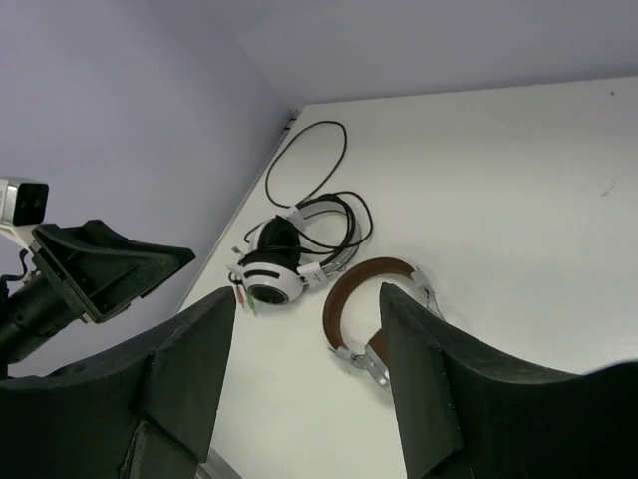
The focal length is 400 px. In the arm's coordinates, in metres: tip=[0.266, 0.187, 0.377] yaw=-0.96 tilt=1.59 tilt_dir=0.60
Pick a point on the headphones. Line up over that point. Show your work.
Headphones: at (344, 289)
Where the gripper would land: (511, 466)
Gap right in the image ≈ -0.156 m
Gap up in the image ≈ 0.245 m
Image right, in the arm's axes = (cos(yaw), sin(yaw)) = (cos(-0.96), sin(-0.96)) = (0.574, -0.819)
Image up, in the arm's axes = (-sin(yaw), cos(yaw)) = (0.819, 0.574)
Move = gap right × image right + gap up × image up = -0.156 × (0.574, -0.819) + 0.245 × (0.819, 0.574) = (0.111, 0.268) m
New position = tip + move = (0.266, 0.187) + (0.111, 0.268) = (0.377, 0.455) m
Distance to move = √(0.111² + 0.268²) = 0.290 m
Lined up before the move (within 0.02 m)? 0.290 ≥ 0.02, so no
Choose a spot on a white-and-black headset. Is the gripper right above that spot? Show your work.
White-and-black headset: at (271, 274)
Where the gripper would land: (511, 466)
Gap right in the image ≈ -0.240 m
Gap up in the image ≈ 0.264 m
Image right, in the arm's axes = (cos(yaw), sin(yaw)) = (cos(-0.96), sin(-0.96)) = (0.574, -0.819)
Image up, in the arm's axes = (-sin(yaw), cos(yaw)) = (0.819, 0.574)
Move = gap right × image right + gap up × image up = -0.240 × (0.574, -0.819) + 0.264 × (0.819, 0.574) = (0.078, 0.348) m
New position = tip + move = (0.266, 0.187) + (0.078, 0.348) = (0.344, 0.535) m
Distance to move = √(0.078² + 0.348²) = 0.357 m
Lined up (within 0.02 m)? 0.357 ≥ 0.02, so no
